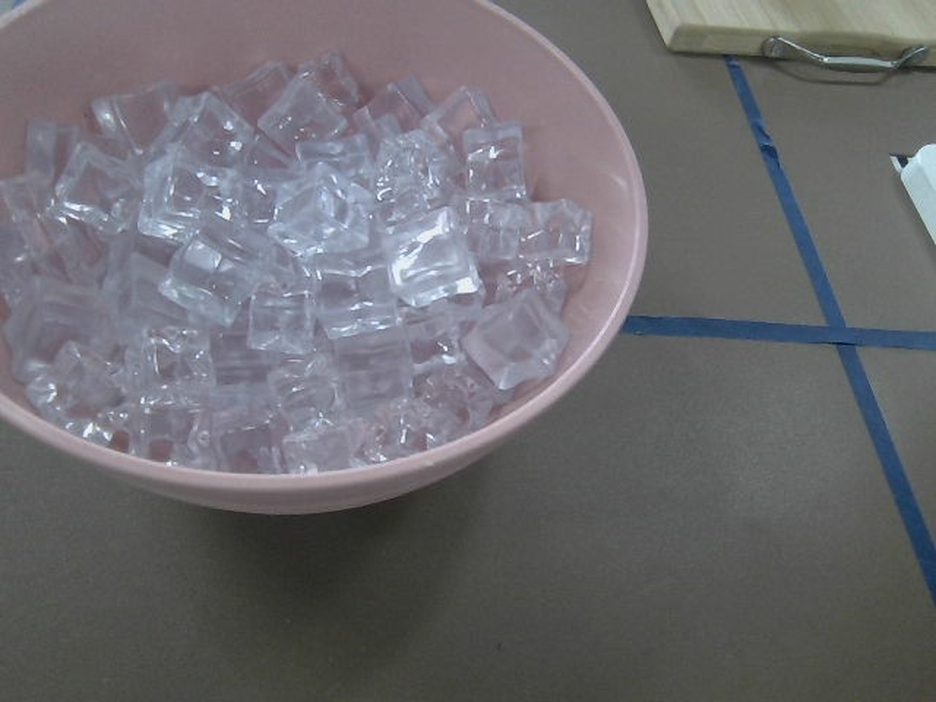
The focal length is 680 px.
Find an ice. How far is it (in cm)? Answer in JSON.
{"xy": [518, 340], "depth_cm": 21.0}
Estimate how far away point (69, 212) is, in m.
0.201
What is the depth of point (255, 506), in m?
0.163
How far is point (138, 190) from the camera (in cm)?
21.2
